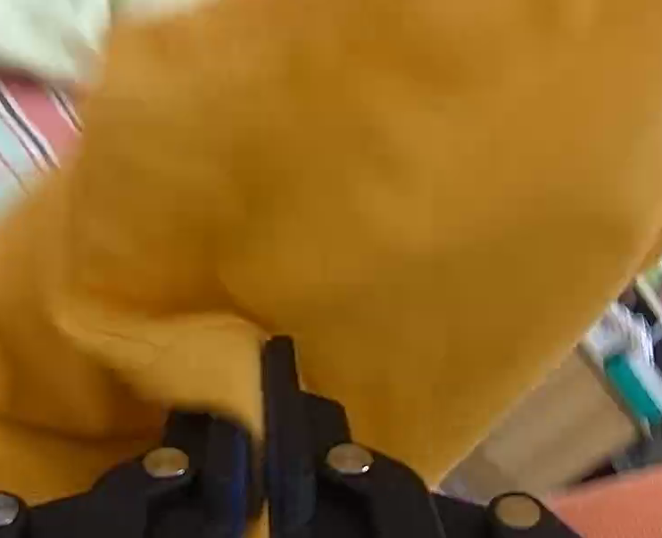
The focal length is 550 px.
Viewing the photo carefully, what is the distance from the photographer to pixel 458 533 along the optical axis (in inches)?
2.99

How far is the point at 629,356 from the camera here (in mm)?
1190

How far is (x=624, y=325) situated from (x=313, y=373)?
1.411 m

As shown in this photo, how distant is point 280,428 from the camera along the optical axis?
0.091 metres

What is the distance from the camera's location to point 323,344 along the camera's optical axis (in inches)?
4.58

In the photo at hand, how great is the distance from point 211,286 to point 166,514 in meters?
0.053

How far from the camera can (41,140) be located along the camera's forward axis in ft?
0.971

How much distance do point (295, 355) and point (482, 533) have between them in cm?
5.2

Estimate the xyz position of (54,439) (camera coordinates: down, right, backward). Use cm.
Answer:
(5.0, -7.6, -13.7)

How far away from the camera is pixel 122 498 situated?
0.070 metres

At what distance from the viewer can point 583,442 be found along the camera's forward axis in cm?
128.0

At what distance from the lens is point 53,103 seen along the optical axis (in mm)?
330

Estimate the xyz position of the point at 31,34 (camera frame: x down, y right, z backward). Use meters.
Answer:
(-0.152, -0.193, -0.298)

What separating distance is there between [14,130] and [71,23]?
101 millimetres

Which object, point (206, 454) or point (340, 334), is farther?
point (340, 334)

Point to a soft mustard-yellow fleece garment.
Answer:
(364, 83)
